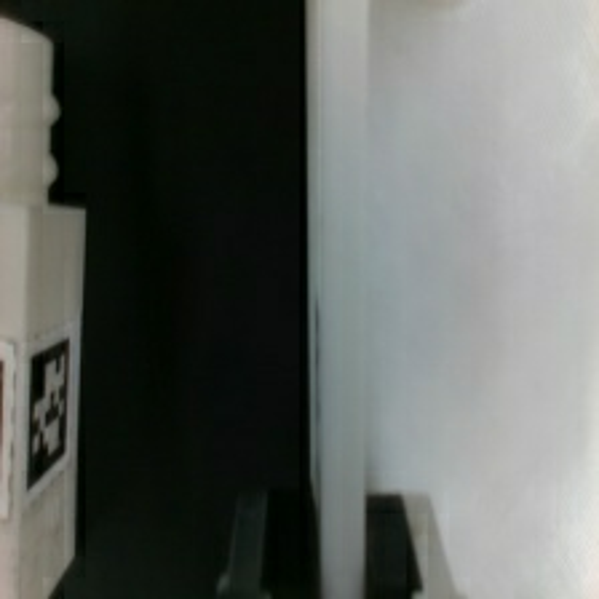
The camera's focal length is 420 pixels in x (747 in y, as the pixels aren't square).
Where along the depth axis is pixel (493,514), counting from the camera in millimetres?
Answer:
Measured from the camera, pixel (493,514) is 129 mm away.
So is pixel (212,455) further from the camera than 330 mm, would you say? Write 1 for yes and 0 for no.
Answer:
0
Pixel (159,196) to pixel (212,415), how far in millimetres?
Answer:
The estimated distance from pixel (212,415) to pixel (159,196) is 42 mm.
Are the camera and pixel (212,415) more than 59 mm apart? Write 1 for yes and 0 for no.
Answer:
1
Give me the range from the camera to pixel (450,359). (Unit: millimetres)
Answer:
Measured from the camera, pixel (450,359) is 126 mm away.
